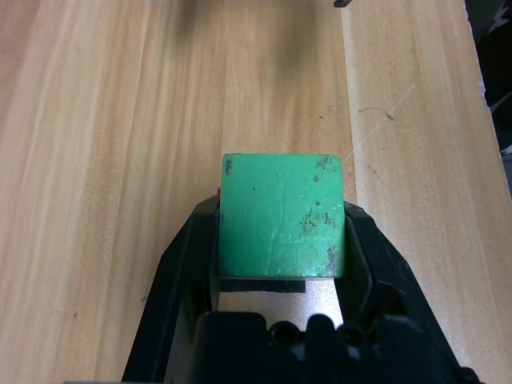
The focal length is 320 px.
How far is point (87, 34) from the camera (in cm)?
21.5
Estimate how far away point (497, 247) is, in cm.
17.1
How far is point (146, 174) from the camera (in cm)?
18.6
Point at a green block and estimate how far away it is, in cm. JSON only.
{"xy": [282, 231], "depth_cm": 9.9}
